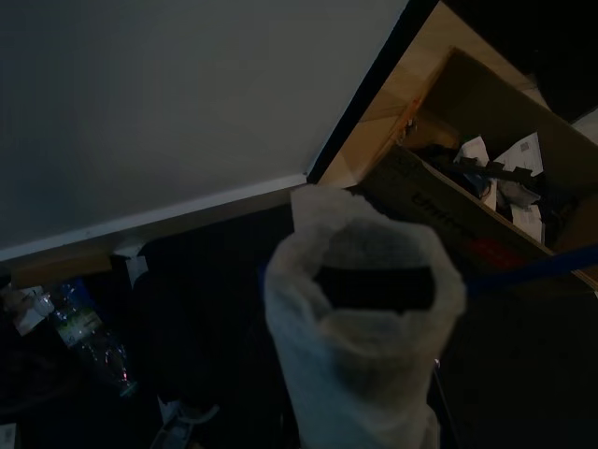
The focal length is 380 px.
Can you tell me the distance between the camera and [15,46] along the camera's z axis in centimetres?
24.0

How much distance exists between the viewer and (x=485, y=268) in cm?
73.0

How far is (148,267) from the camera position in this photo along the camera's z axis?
0.597 meters

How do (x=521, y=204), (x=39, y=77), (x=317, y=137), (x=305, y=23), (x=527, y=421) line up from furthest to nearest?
(x=521, y=204)
(x=527, y=421)
(x=317, y=137)
(x=305, y=23)
(x=39, y=77)

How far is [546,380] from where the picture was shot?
70.2cm

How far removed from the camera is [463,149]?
76.5 cm

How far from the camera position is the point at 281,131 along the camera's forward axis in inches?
18.61

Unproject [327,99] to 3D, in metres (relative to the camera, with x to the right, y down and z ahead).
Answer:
(0.028, -0.142, 0.438)

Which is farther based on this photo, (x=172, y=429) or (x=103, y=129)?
(x=172, y=429)

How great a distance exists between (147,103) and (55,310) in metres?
0.358

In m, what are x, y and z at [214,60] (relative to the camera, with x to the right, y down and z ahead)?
(-0.073, -0.135, 0.314)

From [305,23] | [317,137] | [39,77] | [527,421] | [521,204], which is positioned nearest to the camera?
[39,77]

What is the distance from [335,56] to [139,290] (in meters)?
0.428

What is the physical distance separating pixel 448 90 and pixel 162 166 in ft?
1.999

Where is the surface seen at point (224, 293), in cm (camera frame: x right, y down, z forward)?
(-12.4, 11.0, 61.1)

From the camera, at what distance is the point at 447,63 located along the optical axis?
73.6cm

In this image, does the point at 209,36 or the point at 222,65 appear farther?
the point at 222,65

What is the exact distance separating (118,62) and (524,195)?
2.446ft

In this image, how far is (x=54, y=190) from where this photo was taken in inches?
15.90

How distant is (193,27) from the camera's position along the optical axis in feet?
0.905

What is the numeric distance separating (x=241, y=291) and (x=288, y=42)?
40.3 centimetres

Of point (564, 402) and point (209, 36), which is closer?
point (209, 36)

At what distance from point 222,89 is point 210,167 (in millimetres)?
154
